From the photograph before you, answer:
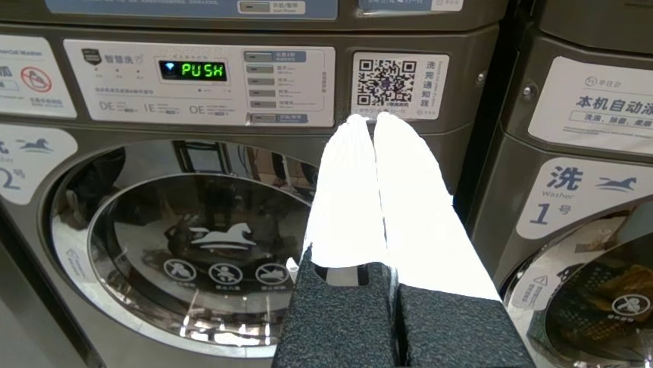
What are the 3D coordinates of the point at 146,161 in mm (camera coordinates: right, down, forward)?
(-231, -30, 637)

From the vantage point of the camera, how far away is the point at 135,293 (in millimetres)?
860

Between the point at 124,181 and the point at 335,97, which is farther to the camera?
the point at 124,181

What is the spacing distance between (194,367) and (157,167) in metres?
0.571

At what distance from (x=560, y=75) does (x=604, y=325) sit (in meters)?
0.519

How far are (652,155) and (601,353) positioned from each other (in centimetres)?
47.7

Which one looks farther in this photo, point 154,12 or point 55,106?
point 55,106

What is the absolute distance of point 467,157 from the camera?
27.48 inches

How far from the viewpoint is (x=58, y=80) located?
54.0 cm

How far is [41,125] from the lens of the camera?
59.2 cm

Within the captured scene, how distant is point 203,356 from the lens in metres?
1.010

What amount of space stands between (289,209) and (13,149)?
364 mm

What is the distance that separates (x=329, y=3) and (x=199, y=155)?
266 mm

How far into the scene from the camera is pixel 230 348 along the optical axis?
3.125 feet

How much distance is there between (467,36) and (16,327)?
1010 millimetres

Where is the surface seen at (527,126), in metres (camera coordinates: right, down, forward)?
(0.232, -0.067, 0.565)

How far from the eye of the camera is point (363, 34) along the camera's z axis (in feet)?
1.606

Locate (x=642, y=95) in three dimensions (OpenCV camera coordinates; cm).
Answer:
(32.6, -9.0, 49.8)

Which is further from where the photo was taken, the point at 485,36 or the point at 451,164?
the point at 451,164

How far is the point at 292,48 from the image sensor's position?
1.637 feet

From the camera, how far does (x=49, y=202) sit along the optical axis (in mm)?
707

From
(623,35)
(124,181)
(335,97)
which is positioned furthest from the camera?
(124,181)

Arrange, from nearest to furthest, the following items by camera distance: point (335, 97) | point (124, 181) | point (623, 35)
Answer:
point (623, 35) → point (335, 97) → point (124, 181)
